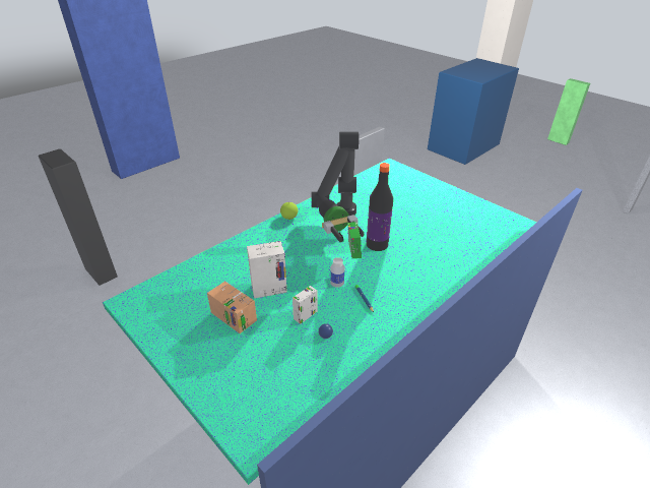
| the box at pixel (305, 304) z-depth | 1.24 metres |
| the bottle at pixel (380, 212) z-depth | 1.43 metres |
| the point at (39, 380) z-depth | 1.92 metres |
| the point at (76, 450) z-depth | 1.69 metres |
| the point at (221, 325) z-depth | 1.26 metres |
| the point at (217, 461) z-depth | 1.66 metres |
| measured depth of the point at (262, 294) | 1.35 metres |
